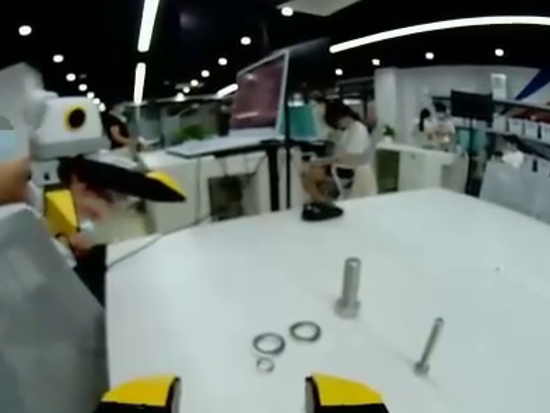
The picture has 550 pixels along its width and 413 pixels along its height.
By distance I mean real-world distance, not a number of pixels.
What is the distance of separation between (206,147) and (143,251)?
1.070 feet

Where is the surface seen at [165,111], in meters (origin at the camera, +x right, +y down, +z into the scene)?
(-1.786, -1.670, 4.645)

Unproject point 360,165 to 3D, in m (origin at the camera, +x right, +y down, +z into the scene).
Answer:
(0.665, -0.324, 2.238)

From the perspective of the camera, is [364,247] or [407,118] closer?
[364,247]

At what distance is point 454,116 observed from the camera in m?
2.80

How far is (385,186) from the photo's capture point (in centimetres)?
331.0

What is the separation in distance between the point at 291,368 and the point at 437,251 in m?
0.39

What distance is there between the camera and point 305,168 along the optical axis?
2.62 metres

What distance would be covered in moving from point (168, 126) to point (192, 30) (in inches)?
151.73

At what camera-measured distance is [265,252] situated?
50.0cm

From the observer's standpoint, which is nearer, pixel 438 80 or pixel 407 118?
pixel 438 80

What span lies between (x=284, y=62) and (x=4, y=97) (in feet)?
14.61

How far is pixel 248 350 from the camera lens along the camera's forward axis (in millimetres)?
269

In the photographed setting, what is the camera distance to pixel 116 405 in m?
0.07

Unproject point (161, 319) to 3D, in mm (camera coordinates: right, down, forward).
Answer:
(-133, 133, 314)

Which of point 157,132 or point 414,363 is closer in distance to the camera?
point 414,363

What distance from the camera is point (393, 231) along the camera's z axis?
1.952 feet

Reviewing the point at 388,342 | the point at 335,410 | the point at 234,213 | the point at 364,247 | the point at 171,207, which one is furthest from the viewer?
the point at 234,213

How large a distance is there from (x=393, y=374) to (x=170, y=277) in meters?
0.33

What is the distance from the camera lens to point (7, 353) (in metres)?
0.13

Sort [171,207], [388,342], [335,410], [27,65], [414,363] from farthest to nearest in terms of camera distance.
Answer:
[27,65] > [171,207] > [388,342] > [414,363] > [335,410]

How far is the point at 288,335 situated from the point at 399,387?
13.0 cm

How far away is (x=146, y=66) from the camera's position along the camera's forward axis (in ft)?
14.79
